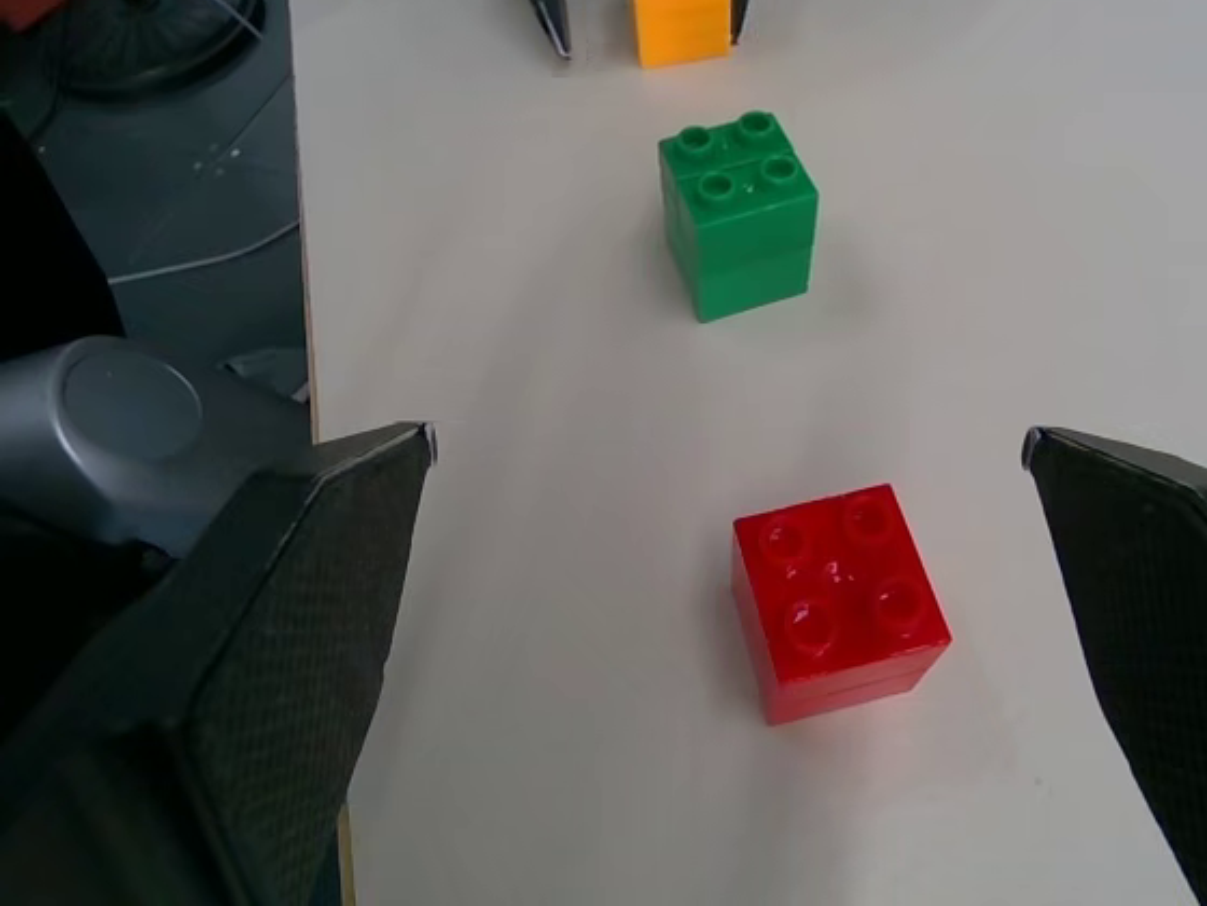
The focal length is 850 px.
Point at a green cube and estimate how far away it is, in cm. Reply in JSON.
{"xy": [740, 199], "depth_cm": 19.5}
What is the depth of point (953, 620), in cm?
17.4
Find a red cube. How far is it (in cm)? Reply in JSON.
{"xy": [845, 626], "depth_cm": 14.3}
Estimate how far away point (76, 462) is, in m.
0.329
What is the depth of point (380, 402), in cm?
21.5
